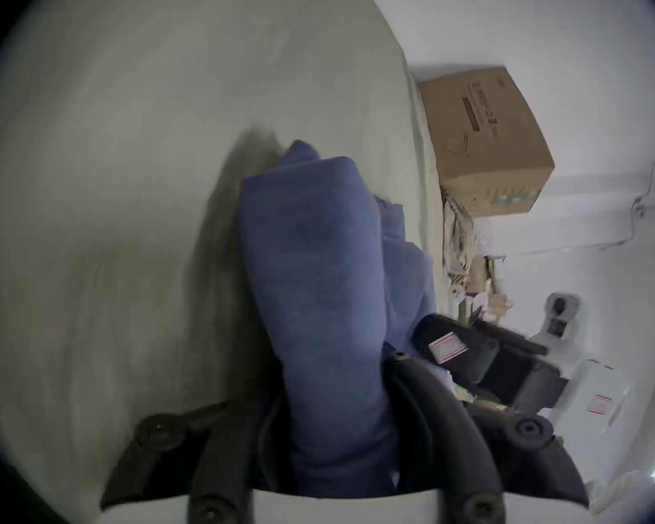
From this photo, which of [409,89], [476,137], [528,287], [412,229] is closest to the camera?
[412,229]

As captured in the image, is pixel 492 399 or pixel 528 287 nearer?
pixel 492 399

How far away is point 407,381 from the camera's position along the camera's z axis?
70 millimetres

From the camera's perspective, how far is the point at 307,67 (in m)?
0.103

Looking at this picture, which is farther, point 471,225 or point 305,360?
point 471,225

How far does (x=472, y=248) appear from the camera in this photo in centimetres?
73.3

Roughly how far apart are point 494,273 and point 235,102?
10.978ft

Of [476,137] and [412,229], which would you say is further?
[476,137]

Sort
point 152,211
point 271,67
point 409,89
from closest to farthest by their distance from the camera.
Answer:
point 152,211, point 271,67, point 409,89

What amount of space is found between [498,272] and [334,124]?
3395 mm

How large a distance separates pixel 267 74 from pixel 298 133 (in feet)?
0.113

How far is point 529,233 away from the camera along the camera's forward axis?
2108mm

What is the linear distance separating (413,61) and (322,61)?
1046 millimetres

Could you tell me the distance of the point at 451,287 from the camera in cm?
66.8

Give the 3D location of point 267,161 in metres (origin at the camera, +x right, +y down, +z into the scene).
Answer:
(-0.025, -0.040, 0.083)

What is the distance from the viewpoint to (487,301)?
81.75 inches

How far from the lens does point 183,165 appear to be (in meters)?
0.054

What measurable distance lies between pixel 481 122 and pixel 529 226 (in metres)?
2.423

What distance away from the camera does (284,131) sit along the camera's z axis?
0.090 m

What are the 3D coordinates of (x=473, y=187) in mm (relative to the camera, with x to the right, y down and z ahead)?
(592, -299, 747)

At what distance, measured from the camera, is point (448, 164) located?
72.1 cm

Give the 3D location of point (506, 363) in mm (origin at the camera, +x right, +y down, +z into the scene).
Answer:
(112, 67, 103)

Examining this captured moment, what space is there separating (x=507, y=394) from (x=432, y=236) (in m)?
0.375
